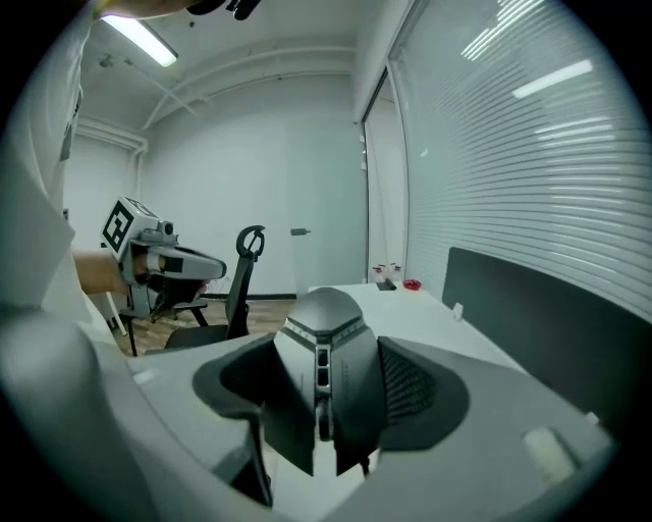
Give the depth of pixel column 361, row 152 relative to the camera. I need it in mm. About 1616 mm.
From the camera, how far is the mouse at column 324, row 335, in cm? About 8.0 cm.
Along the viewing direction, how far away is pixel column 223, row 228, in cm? About 182.4 cm.
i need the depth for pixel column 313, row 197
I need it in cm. About 169.0 cm.
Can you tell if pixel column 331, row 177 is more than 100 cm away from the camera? Yep.
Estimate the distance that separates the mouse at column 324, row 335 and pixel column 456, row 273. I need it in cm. About 63.1 cm.
